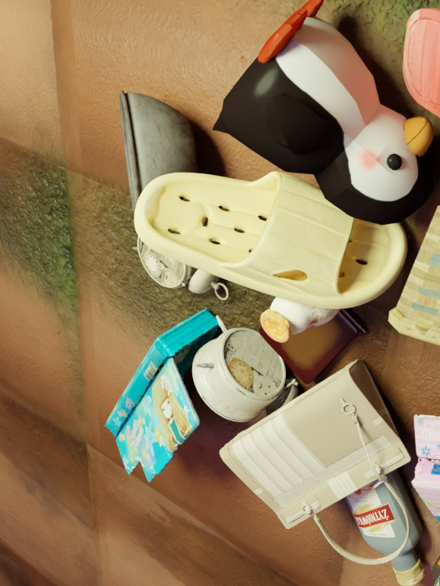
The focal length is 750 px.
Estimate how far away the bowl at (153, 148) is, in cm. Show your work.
Edge pixels: (122, 91), (135, 204)
Physical size ≈ 12.0 cm
Size in the image = √((135 - 122)² + (204 - 91)²) = 114 px
Distance = focal length · physical size / size in the image = 750 · 12.0 / 114 = 78.9 cm
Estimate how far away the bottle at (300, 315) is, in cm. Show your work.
Edge pixels: (277, 273), (326, 323)
Physical size ≈ 6.9 cm
Size in the image = √((326 - 277)² + (323 - 273)²) = 70 px
Distance = focal length · physical size / size in the image = 750 · 6.9 / 70 = 73.9 cm
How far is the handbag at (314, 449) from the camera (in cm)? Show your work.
Edge pixels: (287, 402), (388, 562)
Physical size ≈ 20.3 cm
Size in the image = √((388 - 287)² + (562 - 402)²) = 189 px
Distance = focal length · physical size / size in the image = 750 · 20.3 / 189 = 80.6 cm
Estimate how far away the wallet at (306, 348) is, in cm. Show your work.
Edge pixels: (287, 366), (352, 311)
Physical size ≈ 9.4 cm
Size in the image = √((352 - 287)² + (366 - 311)²) = 85 px
Distance = focal length · physical size / size in the image = 750 · 9.4 / 85 = 82.9 cm
